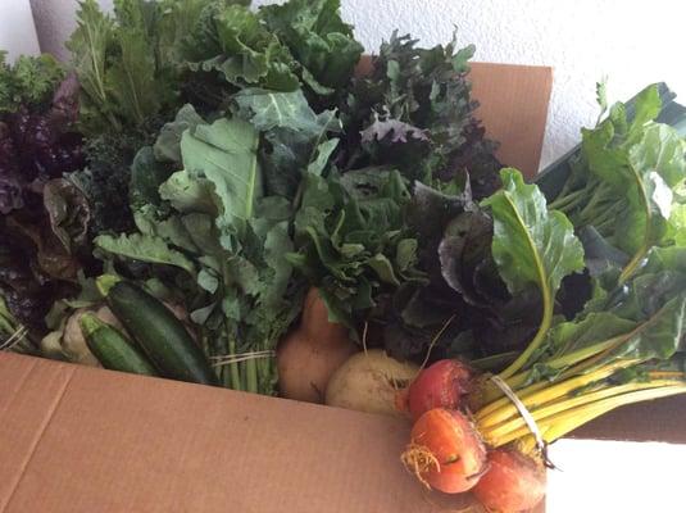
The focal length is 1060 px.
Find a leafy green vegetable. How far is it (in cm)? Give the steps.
Position in the image: (532, 249)
Edge pixels: (514, 169), (537, 346)
Apparent size = √((537 − 514)² + (346 − 169)²) = 178 px
Actual size ≈ 16.5 cm
Depth = focal length × actual size ÷ apparent size = 1060 × 16.5 ÷ 178 = 98.3 cm
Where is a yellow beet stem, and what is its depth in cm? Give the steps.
Position in the image: (569, 405)
Edge pixels: (482, 434), (672, 382)
Apparent size = √((672 − 482)² + (434 − 382)²) = 197 px
Actual size ≈ 18.2 cm
Depth = focal length × actual size ÷ apparent size = 1060 × 18.2 ÷ 197 = 97.9 cm
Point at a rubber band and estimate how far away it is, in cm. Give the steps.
Position in the image: (526, 418)
Edge pixels: (498, 376), (555, 467)
Apparent size = √((555 − 498)² + (467 − 376)²) = 107 px
Actual size ≈ 9.9 cm
Depth = focal length × actual size ÷ apparent size = 1060 × 9.9 ÷ 107 = 98.1 cm
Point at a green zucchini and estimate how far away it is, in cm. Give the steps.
Position in the image: (160, 335)
Edge pixels: (113, 286), (208, 384)
Apparent size = √((208 − 113)² + (384 − 286)²) = 136 px
Actual size ≈ 14.6 cm
Depth = focal length × actual size ÷ apparent size = 1060 × 14.6 ÷ 136 = 113.8 cm
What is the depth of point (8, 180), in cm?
118.6
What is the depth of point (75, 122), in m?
1.258
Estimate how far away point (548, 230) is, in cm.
97.6
